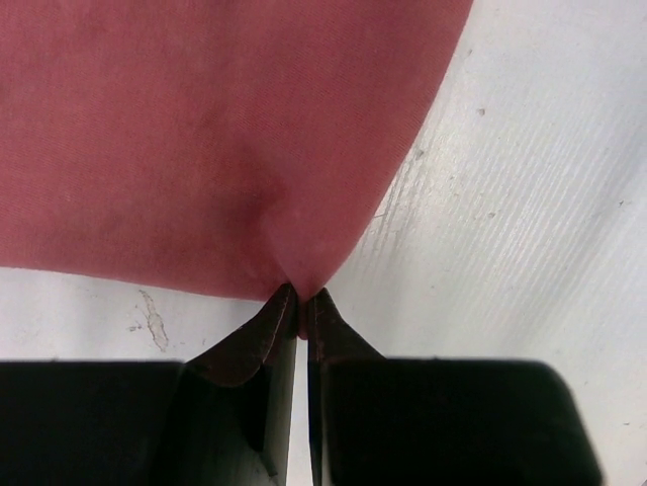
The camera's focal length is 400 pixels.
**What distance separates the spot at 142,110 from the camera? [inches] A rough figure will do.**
about 5 in

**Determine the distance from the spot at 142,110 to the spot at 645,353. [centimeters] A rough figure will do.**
about 24 cm

